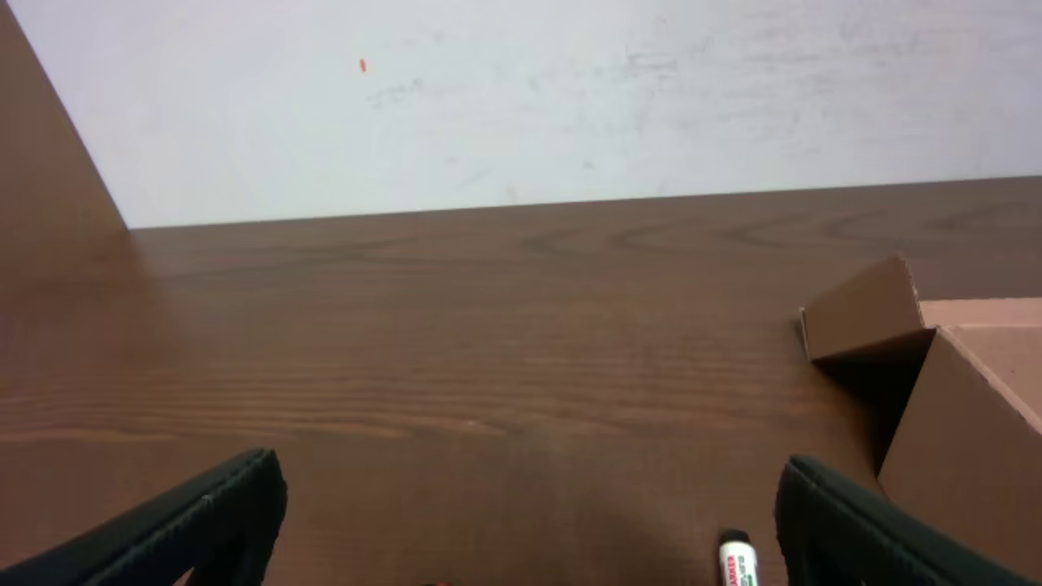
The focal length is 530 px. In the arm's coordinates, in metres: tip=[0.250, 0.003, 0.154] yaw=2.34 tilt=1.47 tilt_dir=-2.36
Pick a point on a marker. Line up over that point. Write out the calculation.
Marker: pixel (736, 547)
Spot straight below the gripper: below the image
Error right in the image ≈ 0.084 m
Error up in the image ≈ 0.079 m
Image right, in the arm's axes = (cos(yaw), sin(yaw)) = (cos(2.34), sin(2.34)) = (-0.696, 0.718)
Image up, in the arm's axes = (-sin(yaw), cos(yaw)) = (-0.718, -0.696)
Move = error right · image right + error up · image up = 0.084 · (-0.696, 0.718) + 0.079 · (-0.718, -0.696) = (-0.115, 0.005) m
New position = tip + move = (0.250, 0.003) + (-0.115, 0.005) = (0.135, 0.008) m
Distance to move = √((-0.115)² + 0.005²) = 0.115 m
Lined up to begin with (within 0.02 m)? 0.115 ≥ 0.02, so no
